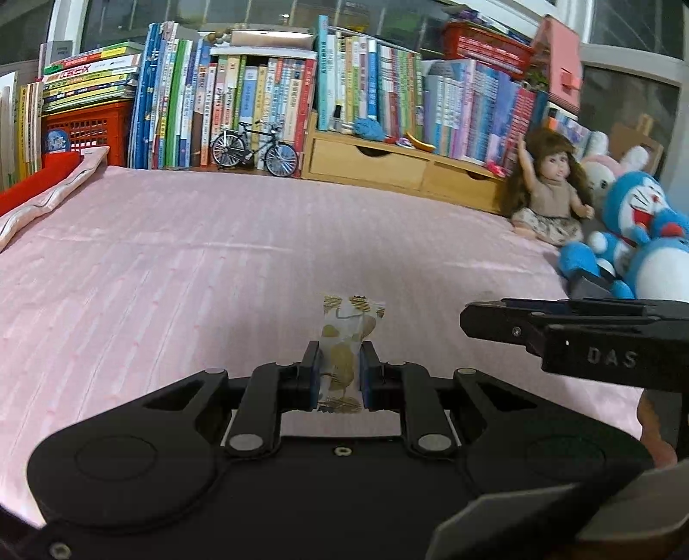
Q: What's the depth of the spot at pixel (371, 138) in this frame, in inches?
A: 23.6 in
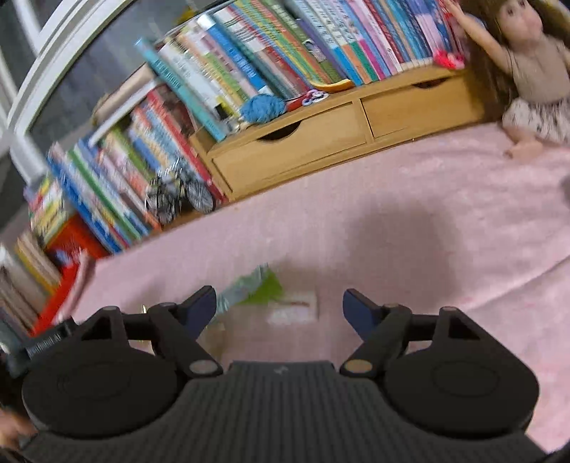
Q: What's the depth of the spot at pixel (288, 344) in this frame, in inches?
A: 7.5 in
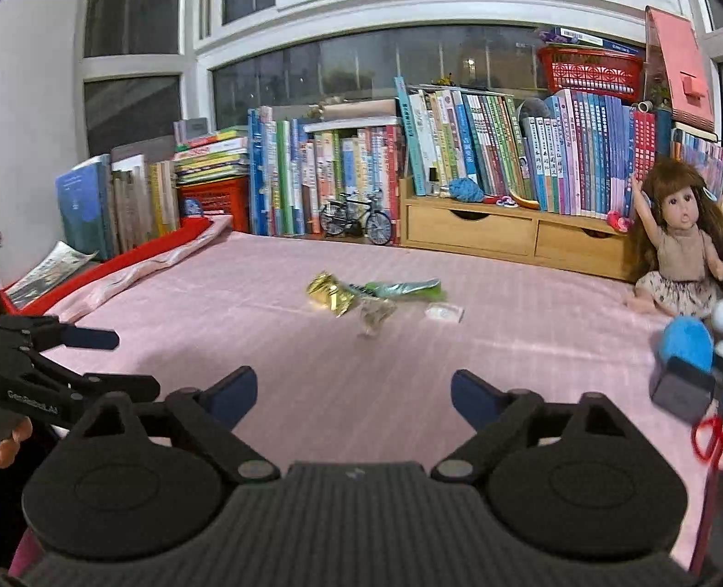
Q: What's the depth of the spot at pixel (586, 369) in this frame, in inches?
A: 11.6 in
